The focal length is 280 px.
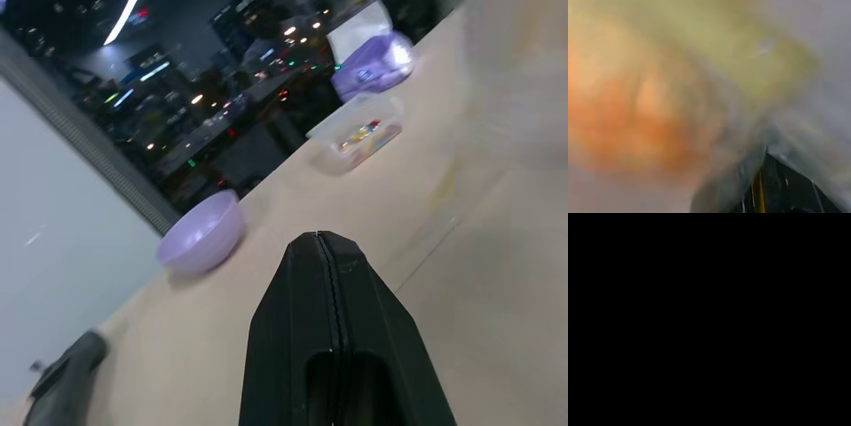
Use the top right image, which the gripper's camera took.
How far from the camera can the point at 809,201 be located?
0.065m

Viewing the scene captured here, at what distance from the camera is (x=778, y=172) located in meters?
0.077

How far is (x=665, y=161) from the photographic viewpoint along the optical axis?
0.475 feet

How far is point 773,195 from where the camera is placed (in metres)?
0.069
